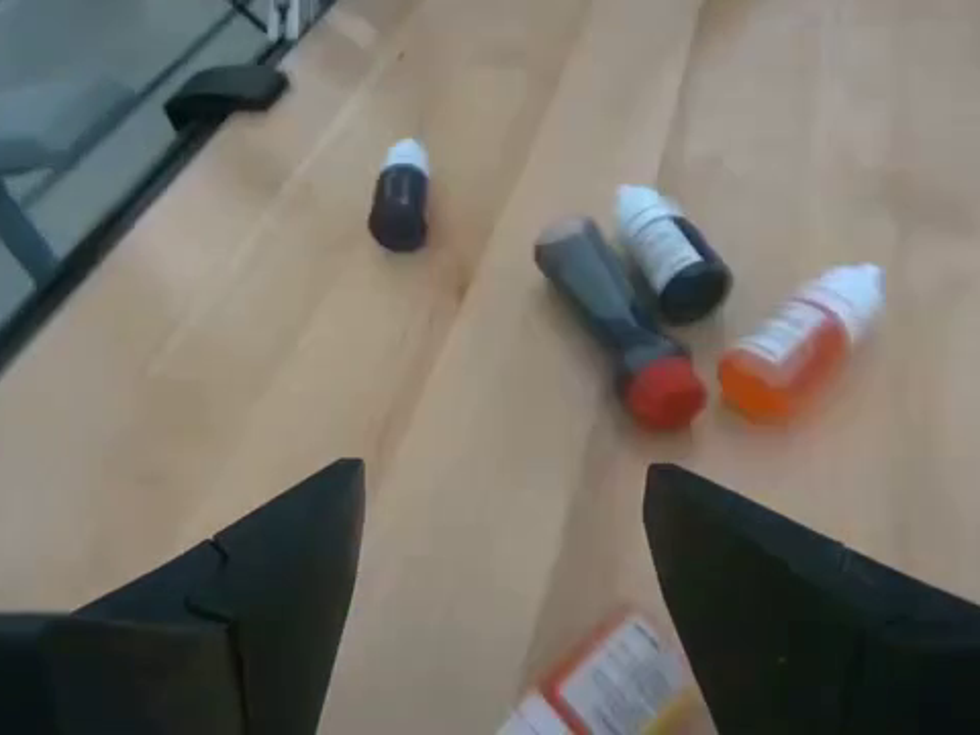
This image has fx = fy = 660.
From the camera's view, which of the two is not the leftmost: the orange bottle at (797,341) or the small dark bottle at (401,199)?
the orange bottle
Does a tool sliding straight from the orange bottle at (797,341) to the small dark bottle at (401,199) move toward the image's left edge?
yes
